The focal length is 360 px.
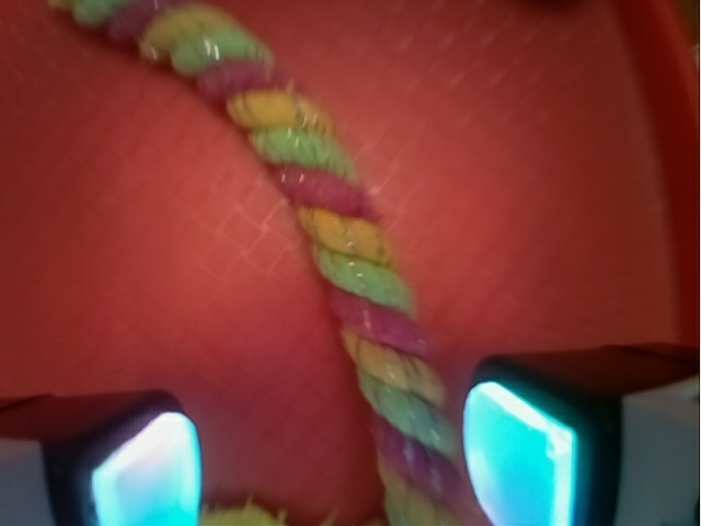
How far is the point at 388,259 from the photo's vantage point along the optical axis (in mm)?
82

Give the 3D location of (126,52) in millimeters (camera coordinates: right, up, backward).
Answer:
(-53, 56, -88)

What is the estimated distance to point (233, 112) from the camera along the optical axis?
3.32 inches

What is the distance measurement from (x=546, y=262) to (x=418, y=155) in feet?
0.143

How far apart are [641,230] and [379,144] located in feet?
0.251

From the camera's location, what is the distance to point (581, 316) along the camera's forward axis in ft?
0.306

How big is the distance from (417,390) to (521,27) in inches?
3.86

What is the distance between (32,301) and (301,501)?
0.088 metres

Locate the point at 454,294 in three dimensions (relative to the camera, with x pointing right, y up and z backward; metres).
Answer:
(0.031, -0.007, -0.092)

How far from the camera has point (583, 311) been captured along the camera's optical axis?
0.093 m

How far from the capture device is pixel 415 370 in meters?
0.079

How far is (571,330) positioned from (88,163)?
0.134 meters

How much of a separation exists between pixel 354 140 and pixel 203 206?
4.1cm

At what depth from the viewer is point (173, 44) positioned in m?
0.082

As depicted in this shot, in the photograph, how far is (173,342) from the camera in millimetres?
91

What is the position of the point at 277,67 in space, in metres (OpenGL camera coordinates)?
(-0.013, 0.048, -0.085)

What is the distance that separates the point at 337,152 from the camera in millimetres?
84

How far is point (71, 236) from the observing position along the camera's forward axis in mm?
89
